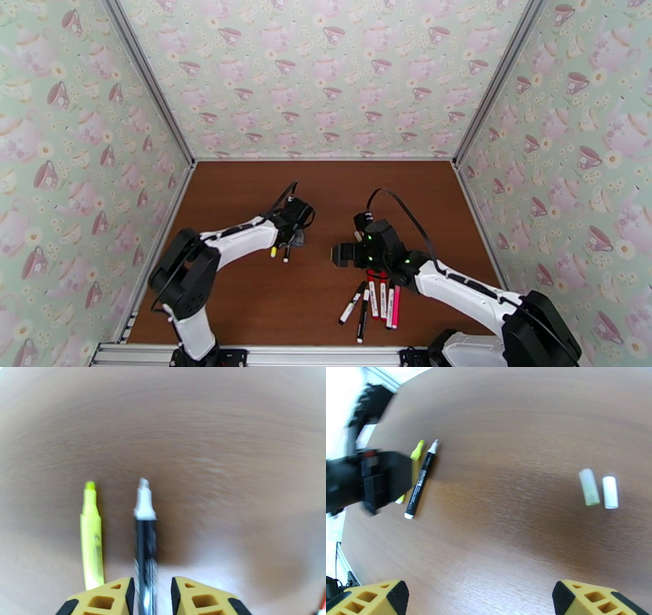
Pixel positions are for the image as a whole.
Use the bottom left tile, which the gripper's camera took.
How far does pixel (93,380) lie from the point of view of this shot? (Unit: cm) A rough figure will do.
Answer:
About 14 centimeters
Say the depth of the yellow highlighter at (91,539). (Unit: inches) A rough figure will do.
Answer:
About 4 inches
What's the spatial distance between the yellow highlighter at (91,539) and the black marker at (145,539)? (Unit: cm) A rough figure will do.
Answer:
About 4 centimeters
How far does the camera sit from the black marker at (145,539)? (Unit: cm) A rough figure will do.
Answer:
About 12 centimeters
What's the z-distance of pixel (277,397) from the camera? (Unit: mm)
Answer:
About 132 millimeters
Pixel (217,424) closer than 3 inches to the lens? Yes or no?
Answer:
No
